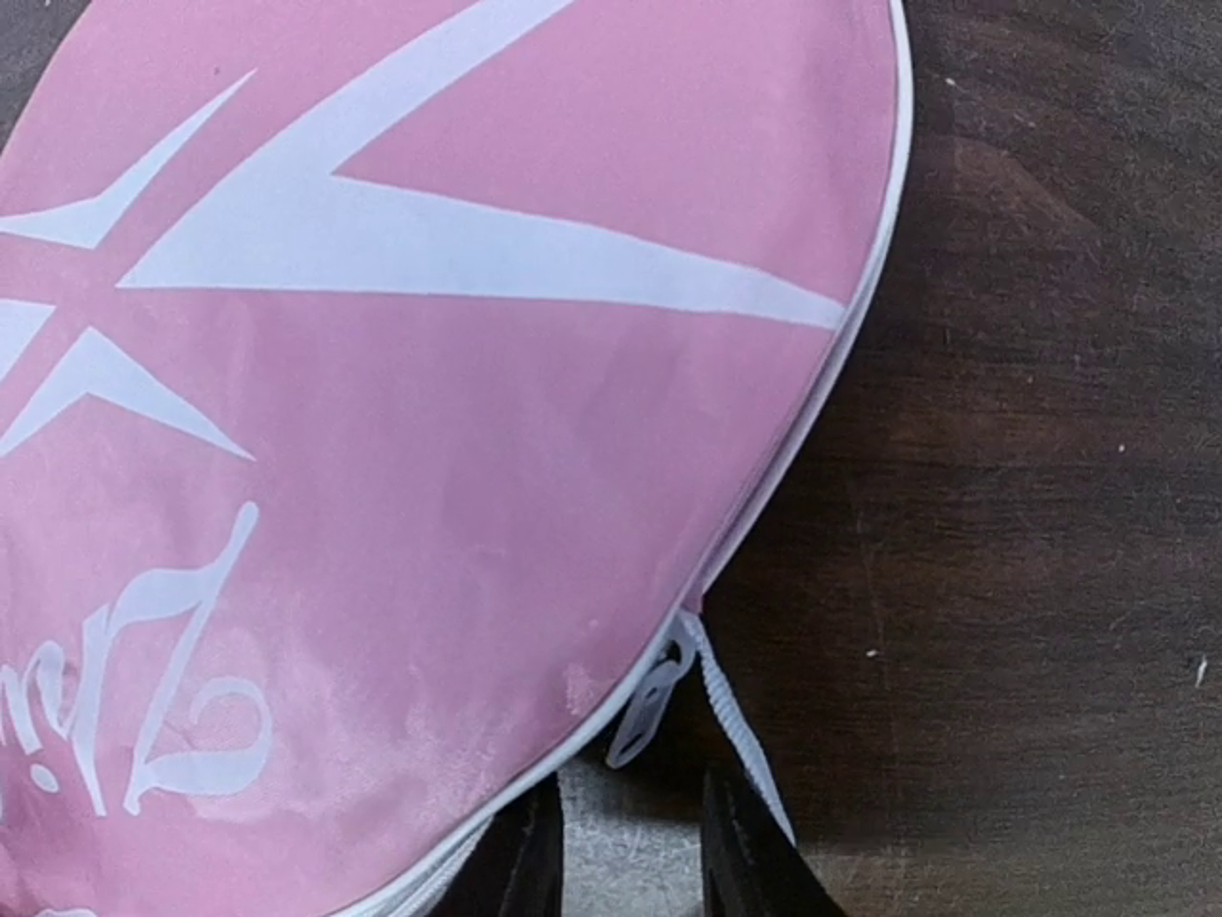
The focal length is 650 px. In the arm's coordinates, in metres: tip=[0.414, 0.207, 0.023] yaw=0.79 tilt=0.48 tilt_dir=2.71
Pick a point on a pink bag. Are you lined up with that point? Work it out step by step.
Pink bag: at (430, 323)
Where the gripper would land: (641, 774)
Error right in the image ≈ -0.033 m
Error up in the image ≈ 0.077 m
Image right, in the arm's axes = (cos(yaw), sin(yaw)) = (cos(0.79), sin(0.79)) = (0.704, 0.710)
Image up, in the arm's axes = (-sin(yaw), cos(yaw)) = (-0.710, 0.704)
Move = error right × image right + error up × image up = -0.033 × (0.704, 0.710) + 0.077 × (-0.710, 0.704) = (-0.078, 0.031) m
New position = tip + move = (0.414, 0.207) + (-0.078, 0.031) = (0.336, 0.238) m
Length of the move = √((-0.078)² + 0.031²) = 0.084 m
Lined up (within 0.02 m)? 0.084 ≥ 0.02, so no
